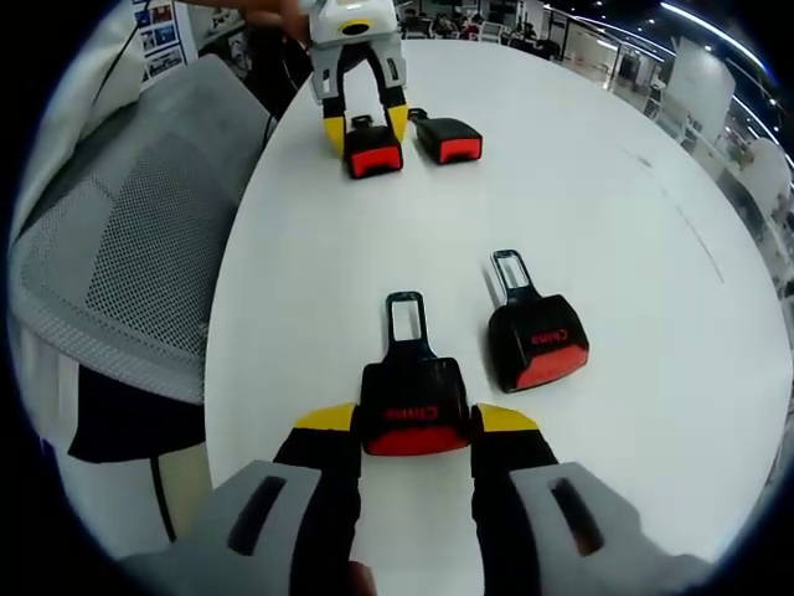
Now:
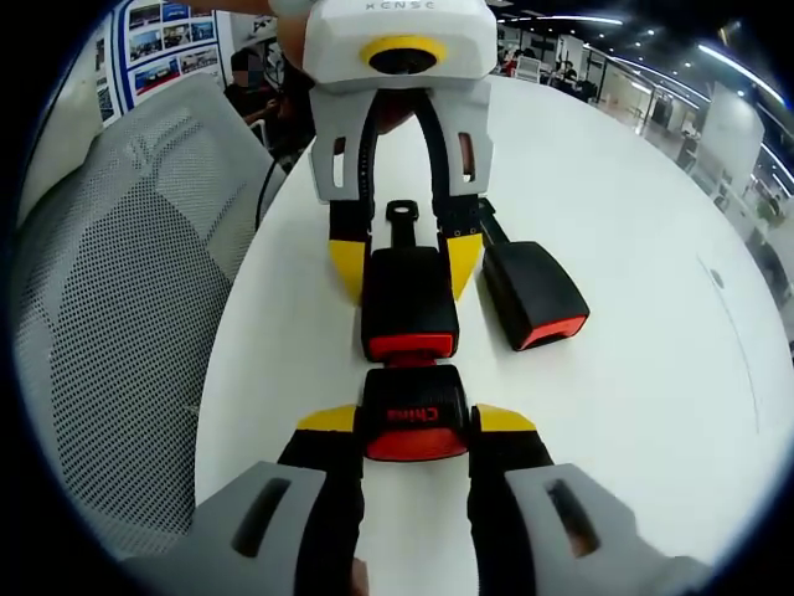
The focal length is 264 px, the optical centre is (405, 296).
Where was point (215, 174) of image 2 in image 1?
[229, 123]
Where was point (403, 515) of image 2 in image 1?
[375, 245]
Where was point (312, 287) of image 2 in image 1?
[311, 164]
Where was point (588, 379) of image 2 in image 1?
[495, 184]
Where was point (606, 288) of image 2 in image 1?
[511, 150]
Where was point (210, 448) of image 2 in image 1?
[241, 252]
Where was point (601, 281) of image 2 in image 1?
[507, 147]
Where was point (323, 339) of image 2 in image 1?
[321, 180]
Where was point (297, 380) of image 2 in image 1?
[306, 199]
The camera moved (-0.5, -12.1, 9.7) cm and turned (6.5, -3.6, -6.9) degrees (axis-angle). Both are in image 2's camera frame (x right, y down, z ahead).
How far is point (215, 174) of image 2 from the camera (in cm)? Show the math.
In image 1: (229, 123)
Lens distortion: too large to triangulate
Estimated depth ≈ 20.8 cm
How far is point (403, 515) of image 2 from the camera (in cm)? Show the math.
In image 1: (375, 245)
Lens distortion: too large to triangulate
Estimated depth ≈ 9.3 cm
